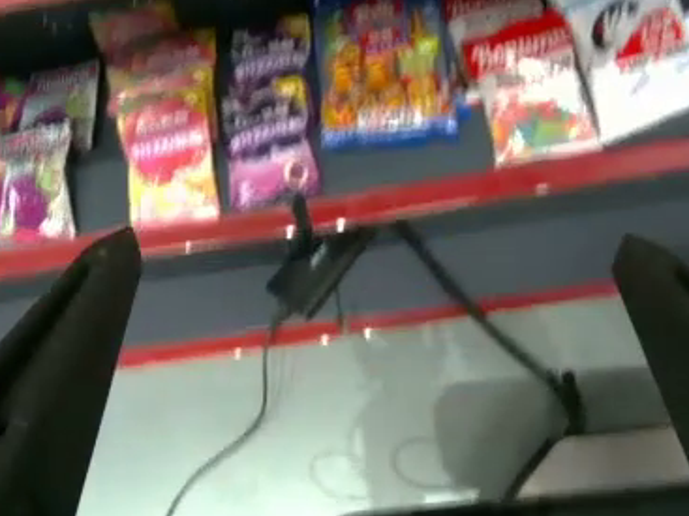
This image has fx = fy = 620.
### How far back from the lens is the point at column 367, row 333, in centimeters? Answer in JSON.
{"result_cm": 114.8}

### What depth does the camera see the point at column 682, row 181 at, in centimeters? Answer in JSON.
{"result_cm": 109.0}

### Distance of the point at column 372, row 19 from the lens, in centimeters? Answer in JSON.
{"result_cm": 75.6}

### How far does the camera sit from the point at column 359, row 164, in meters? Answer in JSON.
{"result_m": 0.734}

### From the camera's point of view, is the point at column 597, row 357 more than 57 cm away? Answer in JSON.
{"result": true}

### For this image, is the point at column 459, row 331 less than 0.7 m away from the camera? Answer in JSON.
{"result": false}

